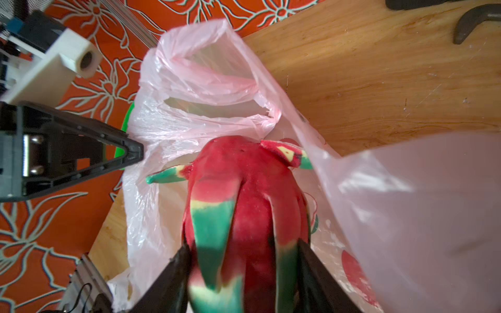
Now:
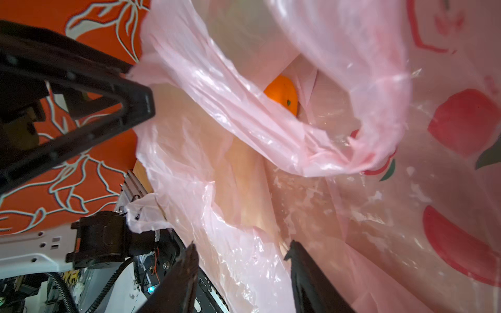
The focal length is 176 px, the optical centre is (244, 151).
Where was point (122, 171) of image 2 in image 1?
[75, 257]
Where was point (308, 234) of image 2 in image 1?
hidden
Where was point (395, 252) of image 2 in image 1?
hidden
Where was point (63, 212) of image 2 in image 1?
out of view
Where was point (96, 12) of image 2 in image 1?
[73, 104]
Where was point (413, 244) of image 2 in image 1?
[340, 286]
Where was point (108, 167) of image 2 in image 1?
[57, 254]
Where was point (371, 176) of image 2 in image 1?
hidden
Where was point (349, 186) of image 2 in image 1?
hidden
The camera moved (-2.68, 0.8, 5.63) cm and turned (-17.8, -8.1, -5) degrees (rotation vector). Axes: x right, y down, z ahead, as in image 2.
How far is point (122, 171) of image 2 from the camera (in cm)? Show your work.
In image 1: (75, 257)
Lens distortion: small, but non-square pixels can throw off triangulation
Depth ≈ 61.4 cm
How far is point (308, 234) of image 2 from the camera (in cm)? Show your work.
In image 1: hidden, so can't triangulate
Depth ≈ 21.3 cm
